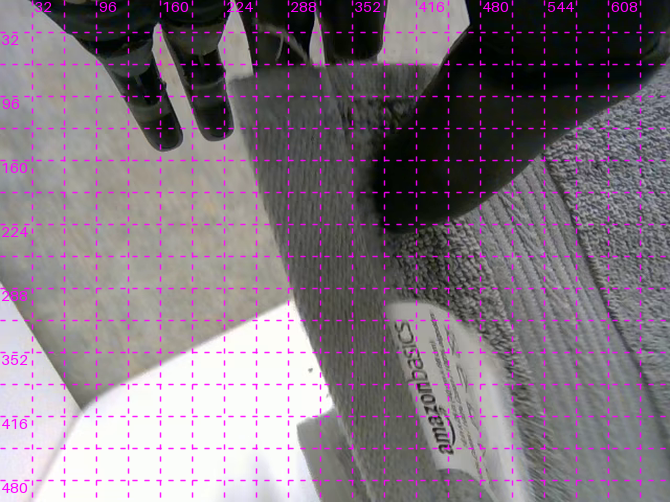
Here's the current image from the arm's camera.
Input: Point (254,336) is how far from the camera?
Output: 58.4 cm
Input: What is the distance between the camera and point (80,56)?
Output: 55.7 cm
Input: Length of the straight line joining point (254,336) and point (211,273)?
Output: 13.4 cm
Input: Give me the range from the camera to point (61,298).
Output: 58.4 cm
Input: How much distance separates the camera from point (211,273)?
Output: 64.8 cm
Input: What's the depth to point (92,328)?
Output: 60.2 cm
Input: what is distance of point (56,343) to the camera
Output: 58.7 cm
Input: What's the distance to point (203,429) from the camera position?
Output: 38.9 cm
